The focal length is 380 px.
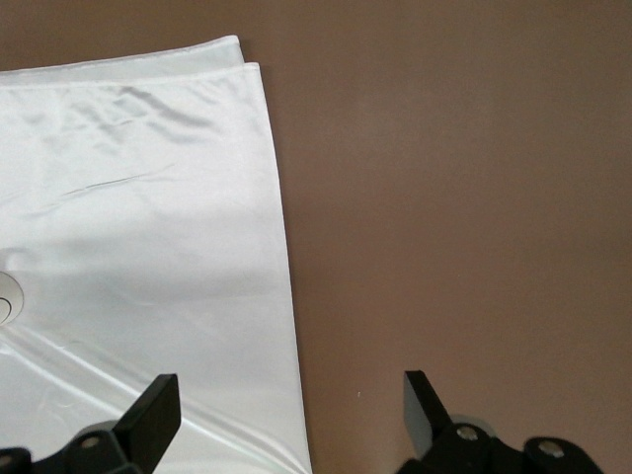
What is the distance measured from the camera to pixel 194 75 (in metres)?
0.537

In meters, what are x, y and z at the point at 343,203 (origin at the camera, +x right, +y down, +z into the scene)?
(0.038, -0.052, 0.575)

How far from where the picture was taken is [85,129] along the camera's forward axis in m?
0.552

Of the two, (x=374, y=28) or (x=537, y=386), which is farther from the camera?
(x=537, y=386)

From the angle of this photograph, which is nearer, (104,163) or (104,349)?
(104,163)

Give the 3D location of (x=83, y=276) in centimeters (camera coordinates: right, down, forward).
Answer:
(-36.6, 5.8, 59.2)

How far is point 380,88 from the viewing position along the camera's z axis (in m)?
0.545

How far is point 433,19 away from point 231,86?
0.297 metres

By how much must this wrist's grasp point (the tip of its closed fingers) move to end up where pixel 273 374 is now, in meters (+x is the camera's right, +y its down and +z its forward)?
(-0.063, 0.163, 0.461)

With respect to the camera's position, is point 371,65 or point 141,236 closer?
point 371,65

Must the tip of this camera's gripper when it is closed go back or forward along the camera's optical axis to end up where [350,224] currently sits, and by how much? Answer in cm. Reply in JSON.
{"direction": "forward", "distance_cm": 41.7}

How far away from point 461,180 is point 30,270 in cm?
67.7

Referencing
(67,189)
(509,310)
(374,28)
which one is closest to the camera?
(374,28)

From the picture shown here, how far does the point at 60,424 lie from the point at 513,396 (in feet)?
2.503

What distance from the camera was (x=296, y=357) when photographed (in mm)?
619

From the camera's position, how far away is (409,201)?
1.888 feet

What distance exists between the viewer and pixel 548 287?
60.1 cm

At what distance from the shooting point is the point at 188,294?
59.9 cm

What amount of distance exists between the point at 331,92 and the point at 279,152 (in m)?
0.113

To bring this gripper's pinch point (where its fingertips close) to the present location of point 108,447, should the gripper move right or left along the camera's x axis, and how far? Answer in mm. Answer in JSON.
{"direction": "left", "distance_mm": 45}

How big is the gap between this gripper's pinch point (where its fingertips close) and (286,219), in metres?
0.426

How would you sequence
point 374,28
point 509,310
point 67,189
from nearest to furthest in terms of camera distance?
1. point 374,28
2. point 67,189
3. point 509,310

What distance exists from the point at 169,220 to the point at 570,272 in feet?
2.058

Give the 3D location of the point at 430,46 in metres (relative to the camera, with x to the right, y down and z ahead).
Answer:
(0.158, -0.270, 0.535)

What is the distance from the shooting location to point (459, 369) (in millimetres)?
626

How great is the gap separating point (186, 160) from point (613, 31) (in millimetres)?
633

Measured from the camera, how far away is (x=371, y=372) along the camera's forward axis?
2.057ft
